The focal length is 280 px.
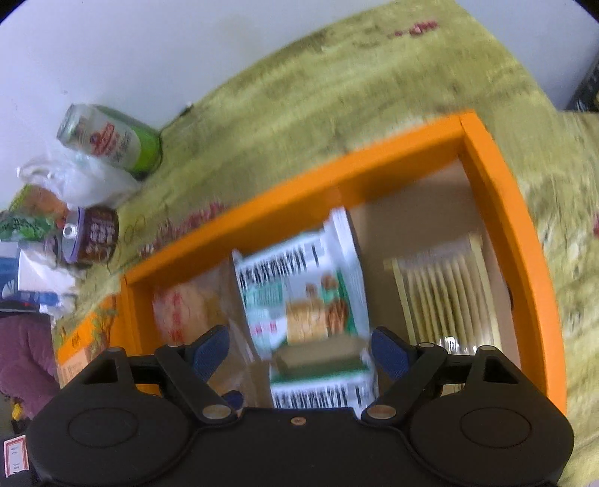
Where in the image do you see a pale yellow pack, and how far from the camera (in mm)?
(446, 299), 145 mm

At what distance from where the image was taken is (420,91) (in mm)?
209

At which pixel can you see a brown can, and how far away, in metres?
[90, 236], 0.351 metres

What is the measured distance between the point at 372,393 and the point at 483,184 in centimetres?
15.8

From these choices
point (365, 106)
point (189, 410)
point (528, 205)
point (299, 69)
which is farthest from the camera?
point (299, 69)

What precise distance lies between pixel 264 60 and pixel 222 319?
32.6cm

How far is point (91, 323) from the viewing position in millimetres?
363

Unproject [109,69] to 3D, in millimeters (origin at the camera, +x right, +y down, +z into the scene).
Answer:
(-243, -244, 228)

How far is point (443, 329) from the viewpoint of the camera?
0.144 meters

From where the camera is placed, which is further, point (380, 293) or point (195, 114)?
point (195, 114)

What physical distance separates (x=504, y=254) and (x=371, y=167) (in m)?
0.110

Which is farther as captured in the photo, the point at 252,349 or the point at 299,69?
the point at 299,69

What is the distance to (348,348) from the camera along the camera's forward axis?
0.193m

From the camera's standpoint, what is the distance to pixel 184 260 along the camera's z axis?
253 millimetres

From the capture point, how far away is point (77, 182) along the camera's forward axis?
29.2cm

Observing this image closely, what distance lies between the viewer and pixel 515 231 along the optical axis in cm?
12.7

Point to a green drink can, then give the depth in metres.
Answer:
(112, 138), 0.291 metres

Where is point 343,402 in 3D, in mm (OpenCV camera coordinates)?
(31, 98, 177)

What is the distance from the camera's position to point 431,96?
0.670 feet

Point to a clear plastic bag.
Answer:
(75, 176)

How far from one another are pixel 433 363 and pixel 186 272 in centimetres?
25.7

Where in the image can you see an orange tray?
(374, 160)

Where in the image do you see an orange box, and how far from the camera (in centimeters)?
(85,337), 37.4 centimeters
